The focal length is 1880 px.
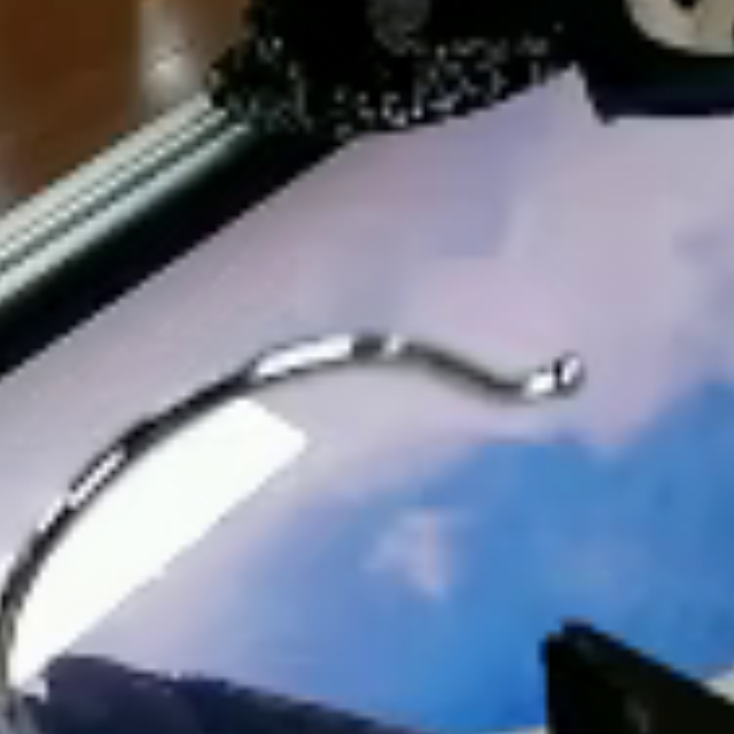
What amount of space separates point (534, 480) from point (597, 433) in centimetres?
4.2

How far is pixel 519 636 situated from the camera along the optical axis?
0.812 metres

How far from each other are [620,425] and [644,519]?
0.065m

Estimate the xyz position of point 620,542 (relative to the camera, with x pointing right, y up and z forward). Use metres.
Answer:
(0.111, -0.078, 0.849)

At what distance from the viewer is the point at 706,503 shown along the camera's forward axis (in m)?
0.862

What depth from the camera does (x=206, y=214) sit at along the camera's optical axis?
108.9 centimetres

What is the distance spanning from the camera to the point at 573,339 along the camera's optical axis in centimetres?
95.9

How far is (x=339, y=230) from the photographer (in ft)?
3.458

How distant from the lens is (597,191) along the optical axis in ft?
3.444

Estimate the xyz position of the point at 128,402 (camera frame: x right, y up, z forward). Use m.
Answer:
(-0.123, -0.018, 0.966)

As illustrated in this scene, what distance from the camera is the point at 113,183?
108.9 centimetres

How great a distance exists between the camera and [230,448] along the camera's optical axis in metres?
0.928

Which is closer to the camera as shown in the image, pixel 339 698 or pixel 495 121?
pixel 339 698

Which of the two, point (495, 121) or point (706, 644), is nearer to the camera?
point (706, 644)

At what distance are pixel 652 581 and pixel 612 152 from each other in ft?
1.069

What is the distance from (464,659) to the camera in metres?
0.806

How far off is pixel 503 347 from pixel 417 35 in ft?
0.636

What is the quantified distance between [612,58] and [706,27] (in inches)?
2.02

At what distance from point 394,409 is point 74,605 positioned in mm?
189

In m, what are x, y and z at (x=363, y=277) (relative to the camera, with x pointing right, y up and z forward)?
(-0.002, 0.048, 1.019)
